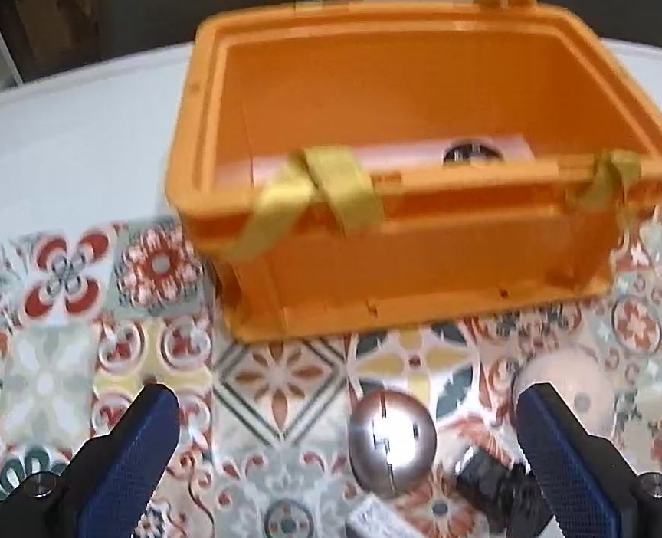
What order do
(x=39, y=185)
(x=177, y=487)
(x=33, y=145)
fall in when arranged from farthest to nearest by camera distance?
(x=33, y=145) → (x=39, y=185) → (x=177, y=487)

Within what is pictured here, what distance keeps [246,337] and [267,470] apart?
88 millimetres

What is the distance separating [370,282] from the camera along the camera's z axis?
0.289 meters

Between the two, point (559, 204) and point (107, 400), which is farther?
point (107, 400)

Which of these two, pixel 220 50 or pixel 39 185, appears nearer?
pixel 220 50

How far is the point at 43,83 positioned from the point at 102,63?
95 millimetres

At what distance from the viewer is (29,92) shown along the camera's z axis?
53.2 centimetres

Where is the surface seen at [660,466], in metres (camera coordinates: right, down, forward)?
(0.230, 0.141, 0.250)

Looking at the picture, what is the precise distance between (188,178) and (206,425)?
165 mm

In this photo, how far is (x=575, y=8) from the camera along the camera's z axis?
1.781 feet

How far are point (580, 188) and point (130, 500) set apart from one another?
0.744 ft

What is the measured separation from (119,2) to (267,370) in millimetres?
561

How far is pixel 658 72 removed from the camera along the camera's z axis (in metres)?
0.521

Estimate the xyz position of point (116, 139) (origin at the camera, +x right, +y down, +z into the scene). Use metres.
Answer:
(-0.230, -0.137, 0.453)

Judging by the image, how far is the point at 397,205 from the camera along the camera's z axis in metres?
0.213

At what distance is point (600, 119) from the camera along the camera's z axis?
0.927 ft

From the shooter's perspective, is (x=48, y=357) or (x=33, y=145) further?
(x=33, y=145)

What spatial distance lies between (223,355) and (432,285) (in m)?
0.150

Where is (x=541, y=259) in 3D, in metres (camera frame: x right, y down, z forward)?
(0.139, -0.006, 0.290)

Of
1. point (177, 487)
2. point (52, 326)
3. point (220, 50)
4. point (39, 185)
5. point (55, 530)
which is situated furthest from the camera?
point (39, 185)

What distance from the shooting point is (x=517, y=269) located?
299mm

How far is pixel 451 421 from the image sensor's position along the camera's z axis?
28.5 centimetres

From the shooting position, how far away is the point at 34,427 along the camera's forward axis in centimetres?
28.4
